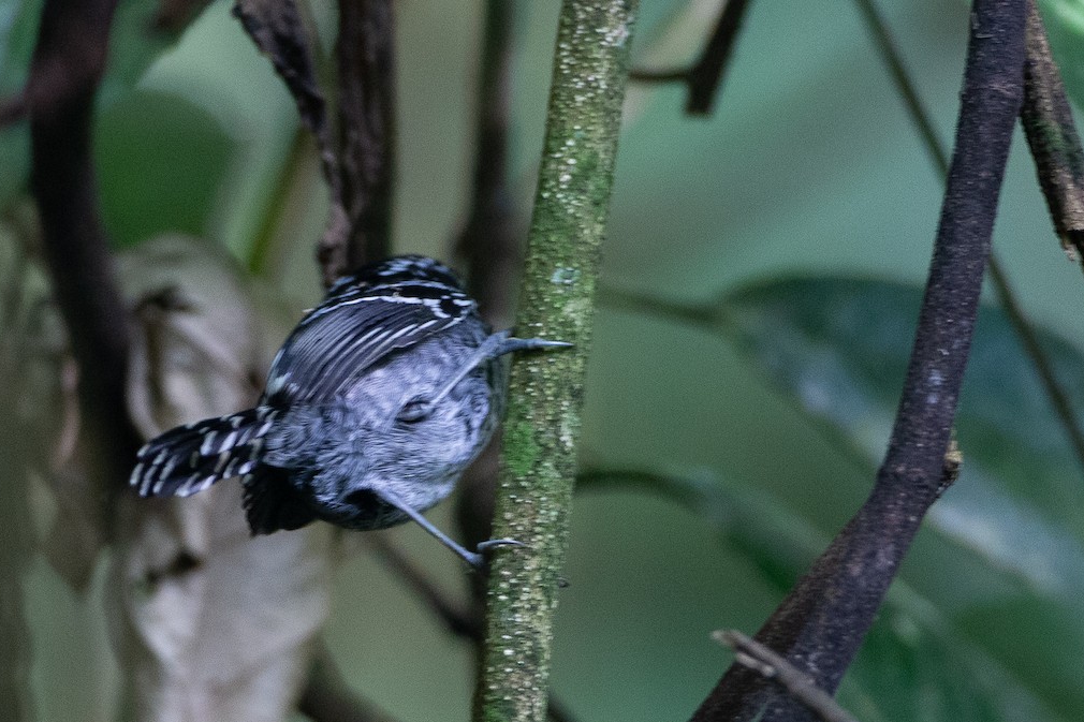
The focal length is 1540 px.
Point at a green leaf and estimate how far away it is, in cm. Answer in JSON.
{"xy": [158, 166], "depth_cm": 40.9}
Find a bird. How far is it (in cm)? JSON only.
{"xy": [357, 410], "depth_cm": 31.3}
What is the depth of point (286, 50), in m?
0.30
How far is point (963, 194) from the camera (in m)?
0.24
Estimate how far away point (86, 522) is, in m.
0.36
